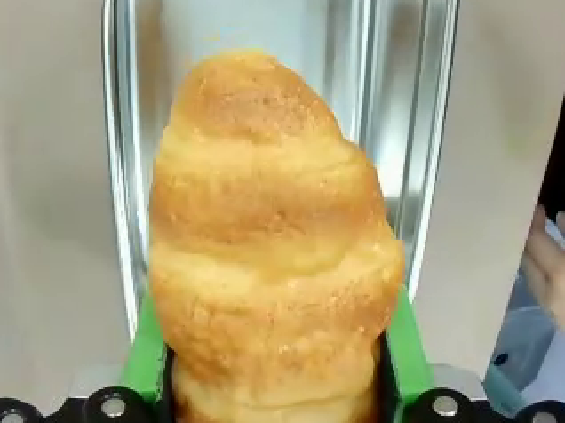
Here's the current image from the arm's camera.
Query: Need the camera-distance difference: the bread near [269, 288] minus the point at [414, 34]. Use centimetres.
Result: -14.3
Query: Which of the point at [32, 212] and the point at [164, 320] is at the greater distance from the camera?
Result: point at [32, 212]
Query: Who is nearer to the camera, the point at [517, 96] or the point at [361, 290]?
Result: point at [361, 290]
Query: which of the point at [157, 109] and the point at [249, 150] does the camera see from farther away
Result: point at [157, 109]
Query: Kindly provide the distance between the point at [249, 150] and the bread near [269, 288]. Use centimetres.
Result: 2.4
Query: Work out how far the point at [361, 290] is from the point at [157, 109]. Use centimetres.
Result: 17.1
